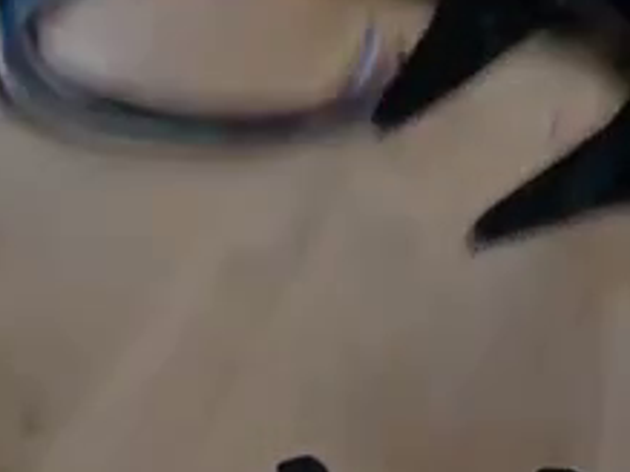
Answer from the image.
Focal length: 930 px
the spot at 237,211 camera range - 40 cm.
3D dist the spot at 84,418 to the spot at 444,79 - 17 cm.
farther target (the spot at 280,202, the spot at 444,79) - The spot at 280,202.
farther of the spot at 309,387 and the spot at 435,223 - The spot at 435,223.
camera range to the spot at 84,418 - 30 cm.
